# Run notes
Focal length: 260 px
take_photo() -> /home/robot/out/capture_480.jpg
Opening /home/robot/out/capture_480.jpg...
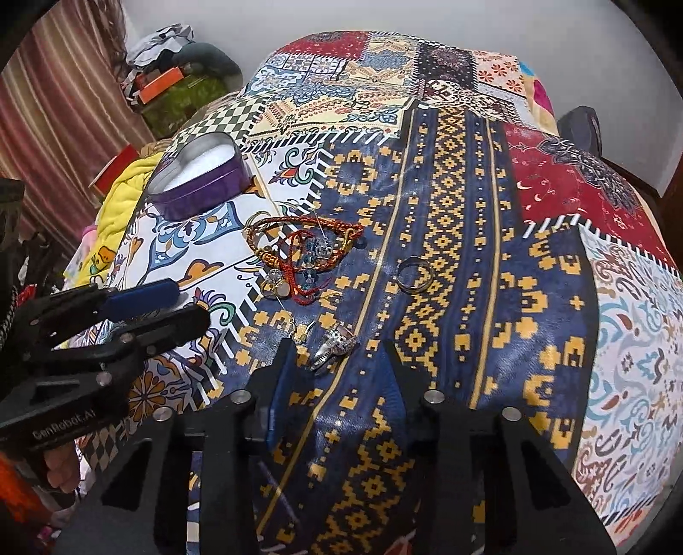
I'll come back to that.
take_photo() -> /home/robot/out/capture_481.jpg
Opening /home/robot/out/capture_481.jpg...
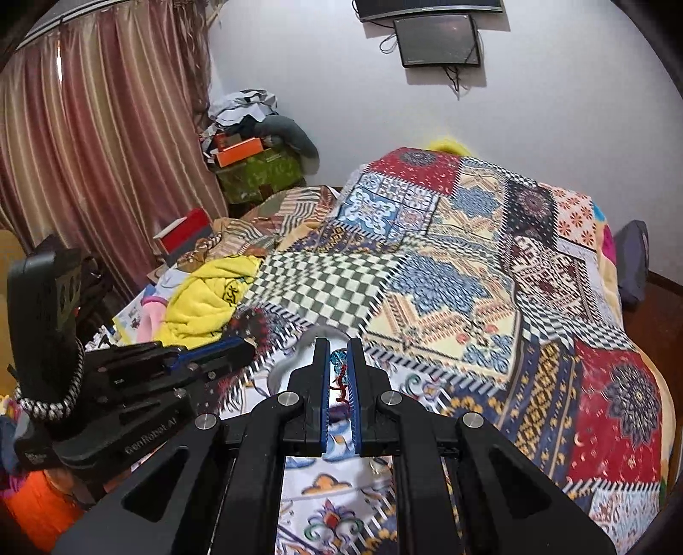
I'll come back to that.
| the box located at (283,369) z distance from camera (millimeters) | 257 |
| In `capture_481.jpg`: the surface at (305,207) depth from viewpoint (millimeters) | 1074 |
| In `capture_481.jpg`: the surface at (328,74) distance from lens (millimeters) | 1210 |
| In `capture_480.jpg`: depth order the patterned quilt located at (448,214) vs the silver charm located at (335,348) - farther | patterned quilt |
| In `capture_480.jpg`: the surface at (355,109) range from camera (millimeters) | 222 |
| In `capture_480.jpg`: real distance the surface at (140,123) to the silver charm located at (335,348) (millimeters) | 2005 |
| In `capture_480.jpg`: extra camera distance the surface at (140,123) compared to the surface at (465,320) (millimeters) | 1071 |
